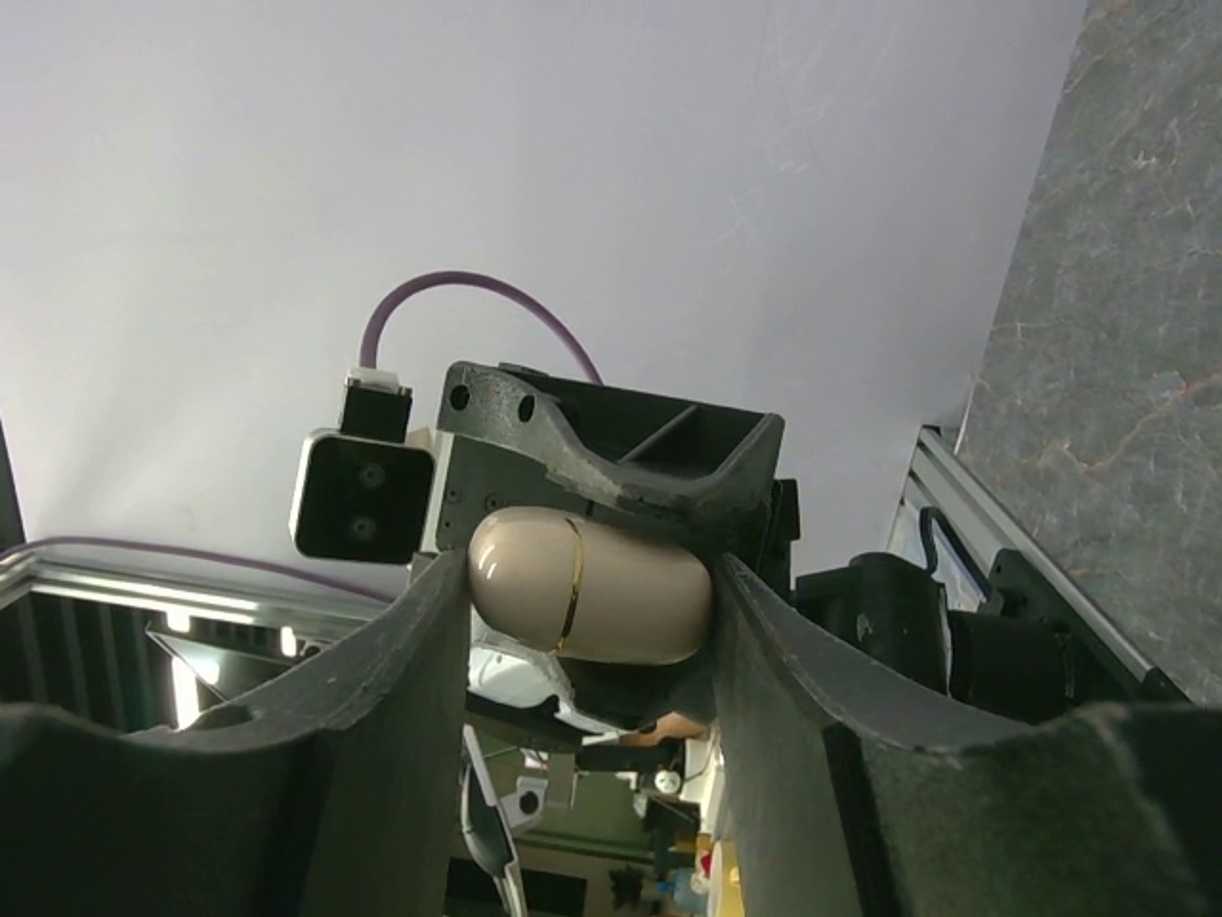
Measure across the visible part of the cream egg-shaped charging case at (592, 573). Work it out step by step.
True span ≈ 2.4 cm
Opposite edges: (570, 656), (605, 525)
Span in pixels = √((605 − 570)² + (656 − 525)²) = 136 px
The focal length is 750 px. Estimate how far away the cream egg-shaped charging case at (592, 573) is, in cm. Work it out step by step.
Distance from the camera = focal length × true span / span in pixels = 750 × 2.4 / 136 = 13.2 cm
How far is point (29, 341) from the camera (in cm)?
73.1
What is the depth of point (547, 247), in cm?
65.9
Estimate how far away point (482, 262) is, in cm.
66.7
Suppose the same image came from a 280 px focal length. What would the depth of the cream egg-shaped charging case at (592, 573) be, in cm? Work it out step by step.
Distance from the camera = focal length × true span / span in pixels = 280 × 2.4 / 136 = 4.9 cm
